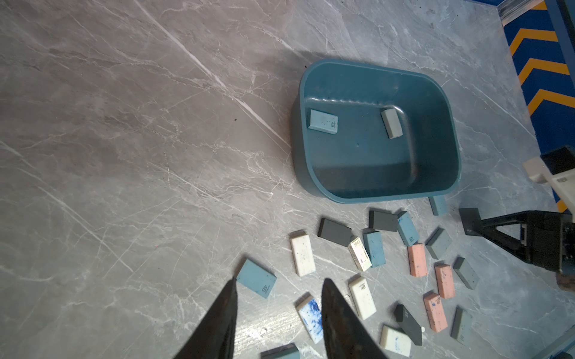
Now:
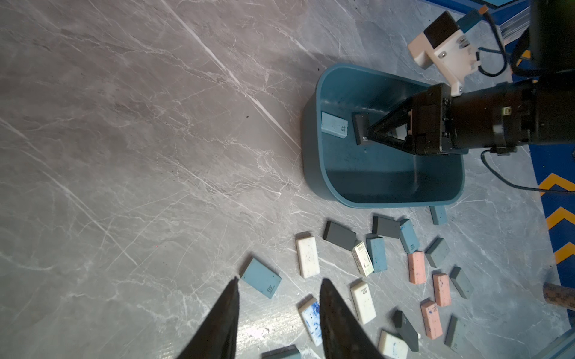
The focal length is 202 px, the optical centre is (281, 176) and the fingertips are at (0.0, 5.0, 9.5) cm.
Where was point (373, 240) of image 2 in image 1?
[370, 235]
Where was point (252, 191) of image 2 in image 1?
[243, 193]
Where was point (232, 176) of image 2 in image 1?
[223, 179]
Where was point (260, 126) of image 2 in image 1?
[248, 128]
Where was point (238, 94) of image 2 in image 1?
[225, 98]
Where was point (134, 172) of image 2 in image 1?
[126, 181]
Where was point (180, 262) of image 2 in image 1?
[174, 267]
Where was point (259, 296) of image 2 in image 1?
[255, 296]
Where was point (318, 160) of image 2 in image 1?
[304, 158]
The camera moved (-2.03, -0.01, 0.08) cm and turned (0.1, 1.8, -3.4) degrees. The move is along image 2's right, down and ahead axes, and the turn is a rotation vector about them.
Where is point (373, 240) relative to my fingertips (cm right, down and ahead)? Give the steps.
Match in image 1: (370, 235)
Lens distortion: small
Corrected for the turn = (370, 235) rotated by (-0.1, -1.8, 3.4) degrees = (359, 240)
Shift in x = 359 - 373 = -14 px
Pixels from centre = 359 - 281 = 78 px
Depth = (focal length × move right - pixels from centre × move ahead) / shift = (202 × (-2.03) - 78 × 0.08) / (-14) = (-410.06 - 6.24) / (-14) = -416.3 / (-14) = 29.7 cm
Right of the camera ≈ 13.6 cm
Down from the camera ≈ 8.9 cm
Offset = (right, down, depth) - fingertips = (13.6, 8.9, 29.7) - (0.0, 5.0, 9.5) = (13.6, 3.9, 20.2) cm
If I closed now, would that point be between the fingertips? no
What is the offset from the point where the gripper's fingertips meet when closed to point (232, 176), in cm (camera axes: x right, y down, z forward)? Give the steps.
Match in image 1: (223, 179)
Lens distortion: small
Corrected for the turn = (223, 179) rotated by (-0.1, -1.8, 3.4) degrees = (216, 176)
Shift in x = 216 - 232 = -16 px
Pixels from centre = 216 - 281 = -65 px
Depth = (focal length × move right - pixels from centre × move ahead) / shift = (202 × (-2.03) - (-65) × 0.08) / (-16) = (-410.06 - (-5.2)) / (-16) = -404.86 / (-16) = 25.3 cm
Right of the camera = (x - centre x) × depth / focal length = (232 - 281) × 25.3 / 202 = -6.1 cm
Down from the camera = (y - centre y) × depth / focal length = (176 - 176) × 25.3 / 202 = 0.0 cm
Offset = (right, down, depth) - fingertips = (-6.1, 0.0, 25.3) - (0.0, 5.0, 9.5) = (-6.1, -5.0, 15.8) cm
If I closed now, would that point be between the fingertips? no
